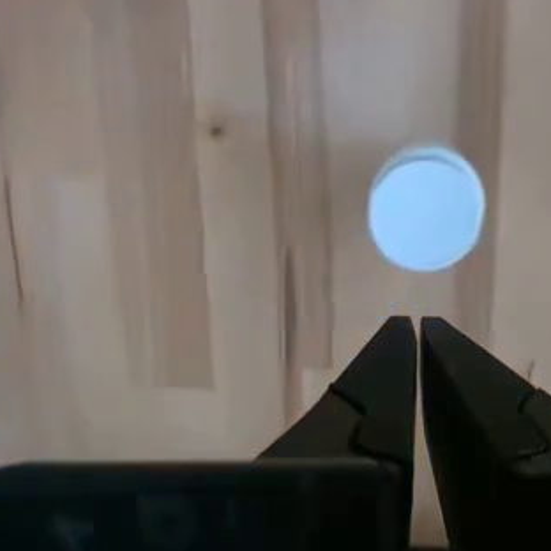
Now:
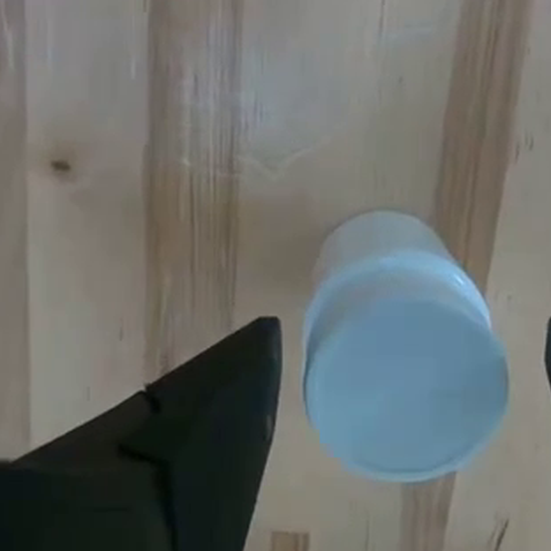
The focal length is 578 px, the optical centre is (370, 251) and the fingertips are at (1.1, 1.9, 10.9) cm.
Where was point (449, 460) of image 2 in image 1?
[454, 256]
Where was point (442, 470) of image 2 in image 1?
[450, 261]
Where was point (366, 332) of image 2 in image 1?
[400, 186]
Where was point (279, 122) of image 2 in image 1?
[349, 95]
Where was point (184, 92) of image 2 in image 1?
[288, 81]
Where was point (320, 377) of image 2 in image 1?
[376, 215]
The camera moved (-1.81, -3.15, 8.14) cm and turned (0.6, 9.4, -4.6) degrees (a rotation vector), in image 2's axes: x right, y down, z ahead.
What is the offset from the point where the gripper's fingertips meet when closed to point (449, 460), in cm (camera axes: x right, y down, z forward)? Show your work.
Match in image 1: (454, 256)
Lens distortion: small
Without the rotation = (454, 256) rotated by (-0.6, -9.4, 4.6) degrees = (358, 265)
Shift in y = 265 - 460 = -195 px
Pixels from centre = 265 - 251 = 14 px
Depth = (focal length * move down - pixels from centre * move ahead) / shift = (578 * (-3.15) - 14 * 8.14) / (-195) = (-1820.7 - 113.96) / (-195) = -1934.66 / (-195) = 9.9 cm
Right of the camera = (x - centre x) * depth / focal length = (449 - 370) * 9.9 / 578 = 1.4 cm
Down from the camera = (y - centre y) * depth / focal length = (460 - 251) * 9.9 / 578 = 3.6 cm
From the fingertips = (right, down, depth) - fingertips = (1.4, 3.6, 9.9) - (1.1, 1.9, 10.9) = (0.3, 1.7, -1.0) cm
Would the fingertips close on that exact spot? maybe
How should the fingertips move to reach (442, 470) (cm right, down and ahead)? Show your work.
Match in image 1: (450, 261)
Lens distortion: small
Without the rotation = (450, 261) rotated by (-0.6, -9.4, 4.6) degrees = (353, 269)
Shift in y = 269 - 470 = -201 px
Pixels from centre = 269 - 251 = 18 px
Depth = (focal length * move down - pixels from centre * move ahead) / shift = (578 * (-3.15) - 18 * 8.14) / (-201) = (-1820.7 - 146.52) / (-201) = -1967.22 / (-201) = 9.8 cm
Right of the camera = (x - centre x) * depth / focal length = (442 - 370) * 9.8 / 578 = 1.2 cm
Down from the camera = (y - centre y) * depth / focal length = (470 - 251) * 9.8 / 578 = 3.7 cm
From the fingertips = (right, down, depth) - fingertips = (1.2, 3.7, 9.8) - (1.1, 1.9, 10.9) = (0.1, 1.8, -1.1) cm
Would the fingertips close on that exact spot? maybe
